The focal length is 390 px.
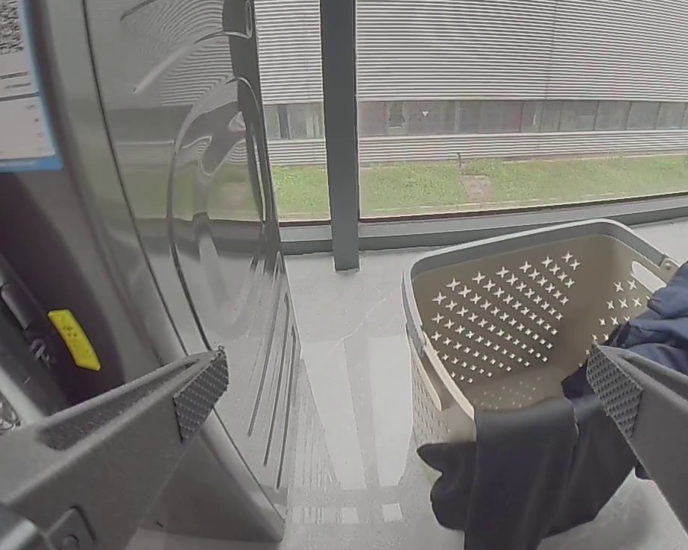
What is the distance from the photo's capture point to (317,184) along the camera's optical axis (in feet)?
3.29

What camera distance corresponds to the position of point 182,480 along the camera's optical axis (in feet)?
1.26

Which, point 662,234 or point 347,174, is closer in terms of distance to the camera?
point 347,174

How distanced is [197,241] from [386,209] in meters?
0.84

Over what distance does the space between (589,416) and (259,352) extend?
14.73 inches

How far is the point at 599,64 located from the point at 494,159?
1.351ft

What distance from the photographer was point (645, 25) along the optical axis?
722mm

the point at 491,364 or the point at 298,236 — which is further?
the point at 298,236

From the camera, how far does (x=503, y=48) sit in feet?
2.60

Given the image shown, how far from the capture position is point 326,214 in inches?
42.09

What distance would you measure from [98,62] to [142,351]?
0.567 feet

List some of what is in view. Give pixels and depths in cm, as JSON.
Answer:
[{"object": "black garment", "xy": [526, 483], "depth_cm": 32.1}, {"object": "grey washing machine", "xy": [59, 125], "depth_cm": 15.0}, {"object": "blue garment", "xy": [683, 325], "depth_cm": 34.6}, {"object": "beige laundry basket", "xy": [498, 306], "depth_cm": 58.7}]

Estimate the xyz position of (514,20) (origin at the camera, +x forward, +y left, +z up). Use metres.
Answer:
(0.745, -0.415, 0.606)

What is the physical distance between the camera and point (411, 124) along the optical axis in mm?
929

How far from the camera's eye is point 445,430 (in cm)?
40.0

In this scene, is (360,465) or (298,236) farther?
(298,236)

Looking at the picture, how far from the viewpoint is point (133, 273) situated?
0.721ft

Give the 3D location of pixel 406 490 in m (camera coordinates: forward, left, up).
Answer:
(0.604, -0.089, -0.348)
